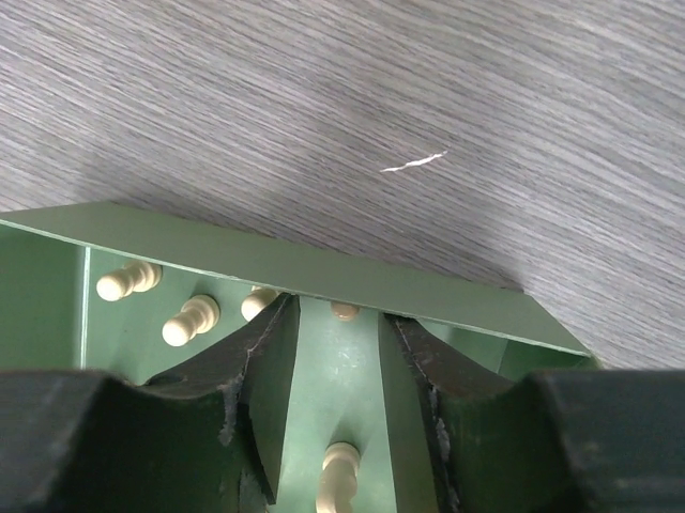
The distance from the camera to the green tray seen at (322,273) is 13.9 centimetres.
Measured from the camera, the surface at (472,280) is 17.0 centimetres away.
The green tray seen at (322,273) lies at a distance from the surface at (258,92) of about 7.8 centimetres.
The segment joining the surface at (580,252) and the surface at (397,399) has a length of 11.2 centimetres.
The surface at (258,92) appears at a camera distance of 16.3 centimetres.
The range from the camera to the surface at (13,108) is 17.7 centimetres.
